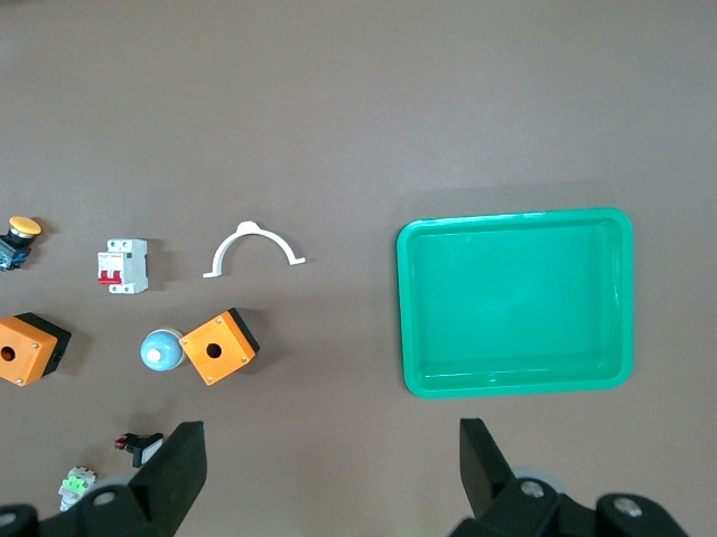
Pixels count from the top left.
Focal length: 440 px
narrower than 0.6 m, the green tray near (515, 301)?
yes

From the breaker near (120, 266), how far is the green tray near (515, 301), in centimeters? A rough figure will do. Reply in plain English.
Between the breaker near (120, 266) and the green tray near (515, 301), the distance is 57 cm.

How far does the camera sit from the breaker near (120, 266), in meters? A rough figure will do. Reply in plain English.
The distance between the lens and the breaker near (120, 266) is 0.59 m.

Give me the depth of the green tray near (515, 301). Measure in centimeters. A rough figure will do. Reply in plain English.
In this image, the depth of the green tray near (515, 301) is roughly 64 cm.

